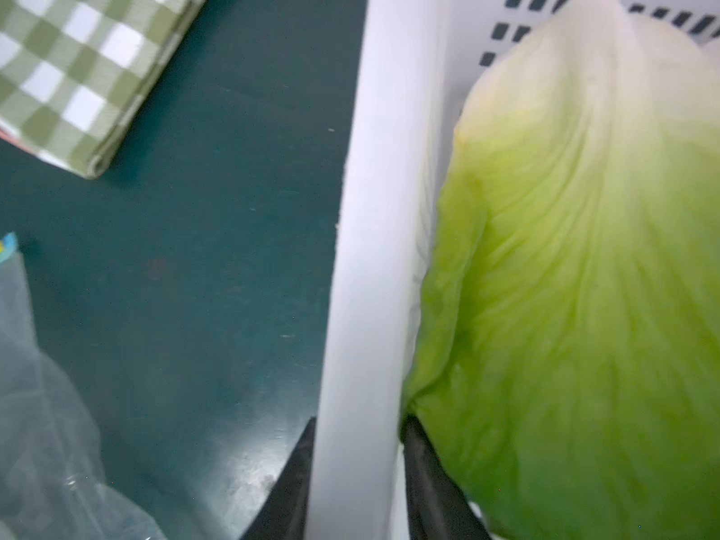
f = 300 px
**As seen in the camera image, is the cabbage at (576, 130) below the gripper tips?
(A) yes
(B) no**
(B)

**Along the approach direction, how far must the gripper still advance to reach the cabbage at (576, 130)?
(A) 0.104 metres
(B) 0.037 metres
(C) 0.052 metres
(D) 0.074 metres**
(B)

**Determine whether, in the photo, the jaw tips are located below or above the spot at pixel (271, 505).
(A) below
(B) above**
(B)

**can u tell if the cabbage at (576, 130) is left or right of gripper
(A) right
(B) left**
(A)

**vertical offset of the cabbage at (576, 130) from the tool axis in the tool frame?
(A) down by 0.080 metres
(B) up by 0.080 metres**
(B)

